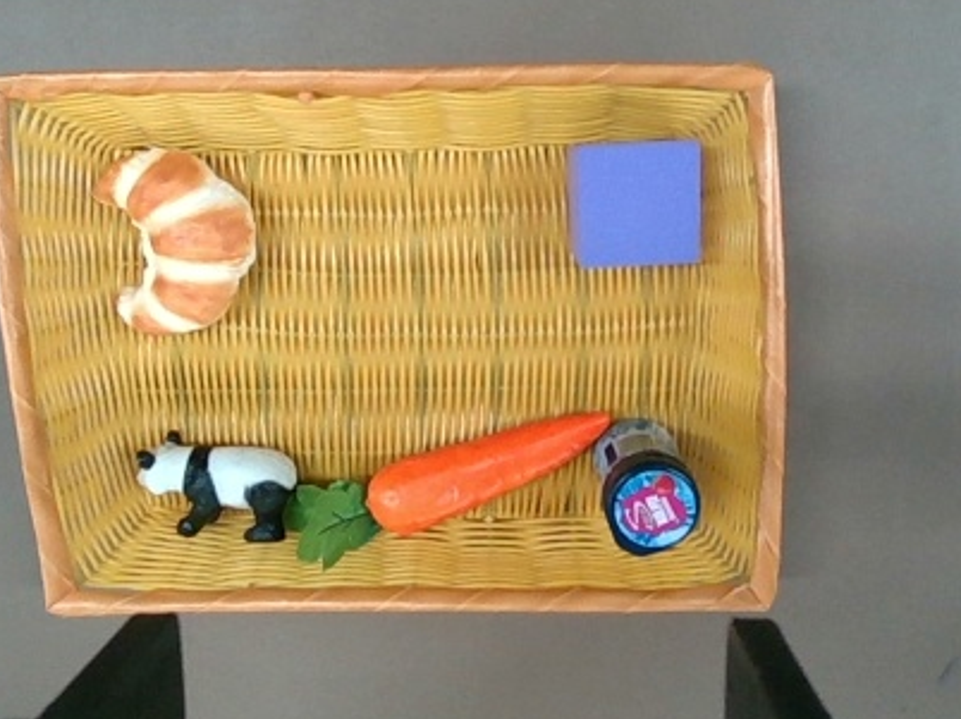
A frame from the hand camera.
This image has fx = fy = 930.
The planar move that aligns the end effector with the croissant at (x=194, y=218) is 152 millimeters left and 88 millimeters up.
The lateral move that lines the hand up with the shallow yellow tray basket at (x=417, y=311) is 44 millimeters left.
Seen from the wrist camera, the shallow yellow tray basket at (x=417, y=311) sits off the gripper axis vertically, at 36 millimeters up.
